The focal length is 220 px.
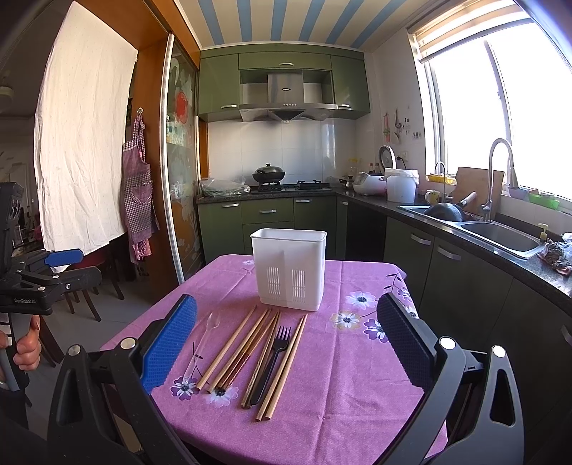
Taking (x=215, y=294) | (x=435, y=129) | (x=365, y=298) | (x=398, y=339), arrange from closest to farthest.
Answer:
(x=398, y=339), (x=365, y=298), (x=215, y=294), (x=435, y=129)

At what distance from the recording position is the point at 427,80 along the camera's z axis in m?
1.157

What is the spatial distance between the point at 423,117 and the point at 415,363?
1.849m

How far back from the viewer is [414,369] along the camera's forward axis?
6.5 centimetres

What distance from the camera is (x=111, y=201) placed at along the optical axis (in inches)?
41.26

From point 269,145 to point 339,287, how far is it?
212.0cm

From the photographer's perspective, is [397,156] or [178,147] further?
[397,156]

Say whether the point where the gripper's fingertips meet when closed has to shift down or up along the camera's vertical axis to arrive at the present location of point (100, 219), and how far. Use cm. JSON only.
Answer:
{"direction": "up", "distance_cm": 12.9}

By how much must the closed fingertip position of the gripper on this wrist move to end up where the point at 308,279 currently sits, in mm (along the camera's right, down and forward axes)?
(45, 47, 284)

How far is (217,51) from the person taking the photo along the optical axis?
1572 millimetres

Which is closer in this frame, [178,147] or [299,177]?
[178,147]

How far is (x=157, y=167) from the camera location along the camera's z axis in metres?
1.237

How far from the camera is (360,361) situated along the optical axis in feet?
0.959

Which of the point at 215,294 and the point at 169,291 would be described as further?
the point at 169,291

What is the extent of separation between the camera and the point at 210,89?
171.8 centimetres

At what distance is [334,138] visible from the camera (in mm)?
2345

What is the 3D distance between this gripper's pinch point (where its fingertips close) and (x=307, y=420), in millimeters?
208

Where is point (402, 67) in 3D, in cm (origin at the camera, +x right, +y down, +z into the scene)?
(102.9, -147.1, 128.8)

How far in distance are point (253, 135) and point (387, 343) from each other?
2.384m

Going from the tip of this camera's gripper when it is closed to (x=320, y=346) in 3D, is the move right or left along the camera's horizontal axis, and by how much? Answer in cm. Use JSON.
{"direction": "right", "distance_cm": 6.0}

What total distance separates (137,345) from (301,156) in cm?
249.8

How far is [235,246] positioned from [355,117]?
6.340 ft

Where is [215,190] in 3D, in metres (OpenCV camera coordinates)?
(-0.631, -0.424, 1.939)

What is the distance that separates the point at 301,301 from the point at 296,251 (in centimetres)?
11.0

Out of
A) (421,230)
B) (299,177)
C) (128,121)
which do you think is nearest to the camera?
(421,230)

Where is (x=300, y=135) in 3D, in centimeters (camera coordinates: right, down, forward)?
(18.9, -113.8, 230.1)

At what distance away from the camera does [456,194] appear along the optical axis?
3.361 ft
